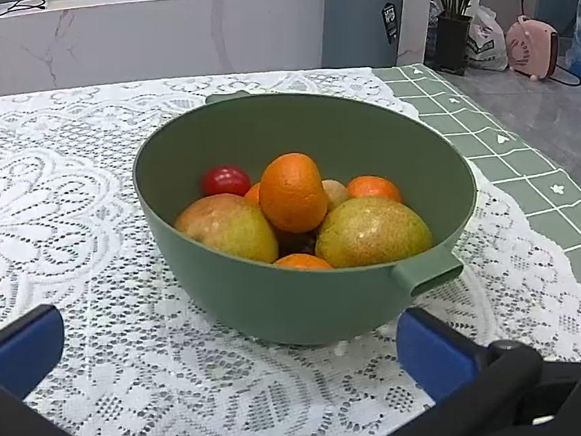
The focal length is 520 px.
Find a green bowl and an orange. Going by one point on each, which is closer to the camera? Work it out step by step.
Green bowl: pixel (309, 137), depth ≈ 38.3 cm
Orange: pixel (293, 193), depth ≈ 28.8 cm
Compare the depths: 28.8 < 38.3
Answer: orange
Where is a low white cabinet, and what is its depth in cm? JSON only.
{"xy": [102, 41], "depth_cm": 157.9}
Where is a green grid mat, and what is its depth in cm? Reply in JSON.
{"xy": [551, 193], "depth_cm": 40.4}
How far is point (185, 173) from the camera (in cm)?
34.9
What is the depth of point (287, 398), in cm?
25.0
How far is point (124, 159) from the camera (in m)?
0.462
